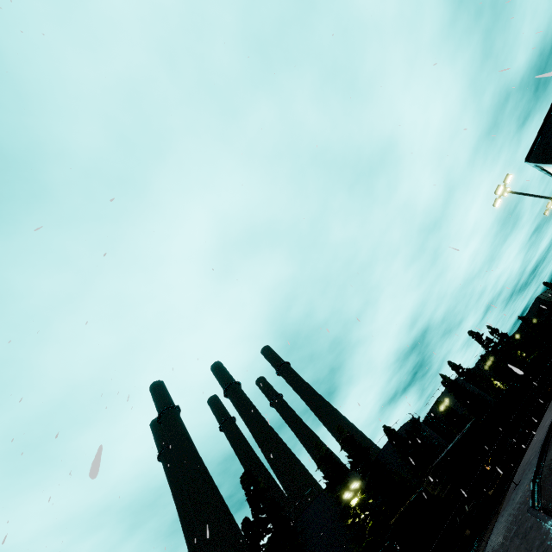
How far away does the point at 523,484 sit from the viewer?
65.2 feet

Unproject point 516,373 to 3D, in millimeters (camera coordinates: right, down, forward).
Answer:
(54259, 22113, 62344)

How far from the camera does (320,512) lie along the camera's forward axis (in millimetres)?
34656

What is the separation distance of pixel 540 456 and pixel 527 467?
272cm

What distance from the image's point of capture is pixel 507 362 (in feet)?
243

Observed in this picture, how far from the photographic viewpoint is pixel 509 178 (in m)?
20.9

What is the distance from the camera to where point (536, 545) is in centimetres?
1038

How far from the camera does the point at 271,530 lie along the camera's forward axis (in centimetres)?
2997

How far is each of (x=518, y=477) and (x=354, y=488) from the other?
15.7 metres

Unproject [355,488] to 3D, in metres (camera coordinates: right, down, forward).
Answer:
(9.16, 24.42, 31.70)

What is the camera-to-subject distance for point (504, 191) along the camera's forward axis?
21.2 metres

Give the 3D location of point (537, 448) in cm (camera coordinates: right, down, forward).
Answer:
(2208, 1451, 2328)

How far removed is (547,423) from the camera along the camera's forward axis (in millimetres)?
26984

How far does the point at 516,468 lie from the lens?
27922 millimetres
